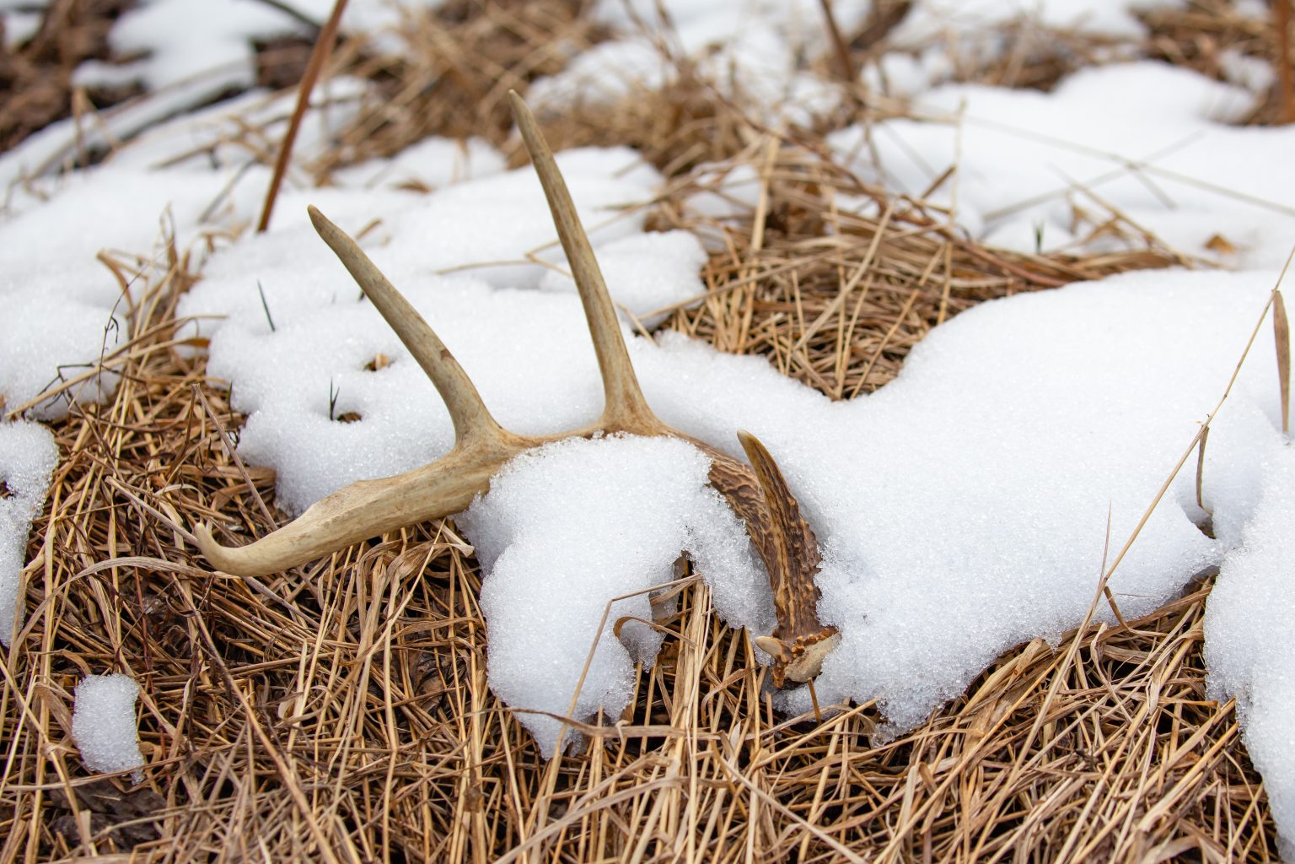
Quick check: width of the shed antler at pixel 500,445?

19.8 cm

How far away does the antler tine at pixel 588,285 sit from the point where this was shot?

60.8 cm

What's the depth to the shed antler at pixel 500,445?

60.2 cm

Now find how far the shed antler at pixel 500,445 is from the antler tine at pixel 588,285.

10.2 cm

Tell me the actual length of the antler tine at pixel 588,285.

20.2 cm

